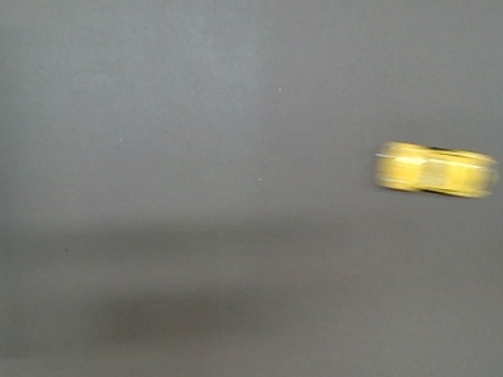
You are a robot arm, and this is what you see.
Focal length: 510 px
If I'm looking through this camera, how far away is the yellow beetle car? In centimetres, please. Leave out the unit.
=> 52.0
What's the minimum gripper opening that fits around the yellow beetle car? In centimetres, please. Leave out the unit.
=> 4.5
